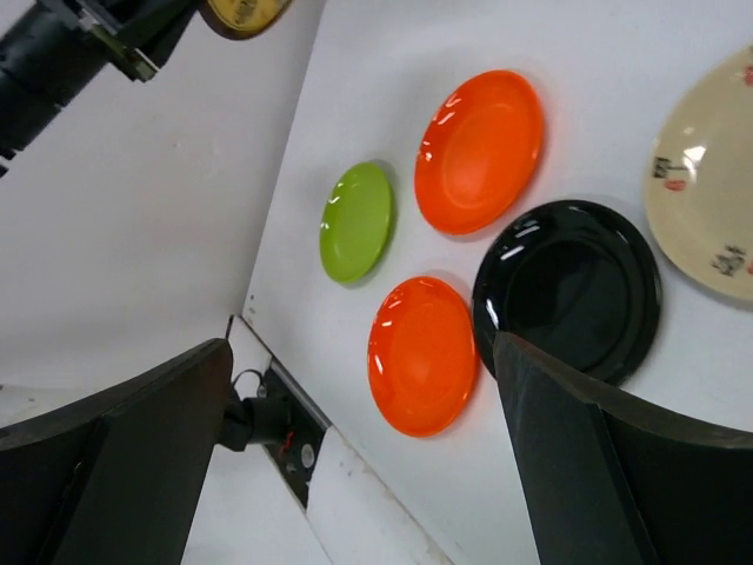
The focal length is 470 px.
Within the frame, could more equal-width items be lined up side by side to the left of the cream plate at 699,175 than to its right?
yes
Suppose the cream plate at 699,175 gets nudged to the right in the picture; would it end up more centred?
no
